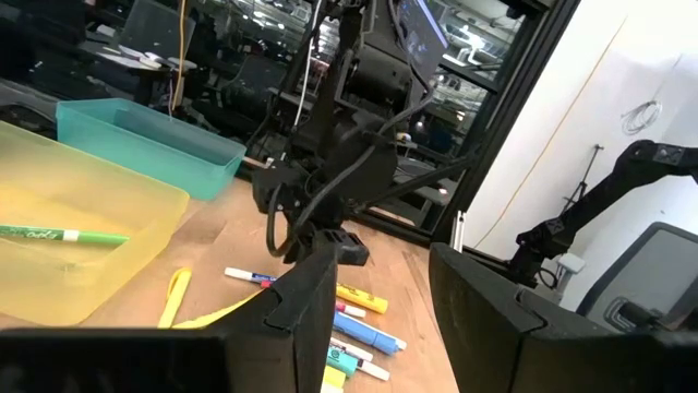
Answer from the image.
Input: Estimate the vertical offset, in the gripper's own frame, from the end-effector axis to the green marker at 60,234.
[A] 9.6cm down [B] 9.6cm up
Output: A
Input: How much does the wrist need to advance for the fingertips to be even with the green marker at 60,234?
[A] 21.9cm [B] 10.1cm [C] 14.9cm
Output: A
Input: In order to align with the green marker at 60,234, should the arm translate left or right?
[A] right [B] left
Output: B
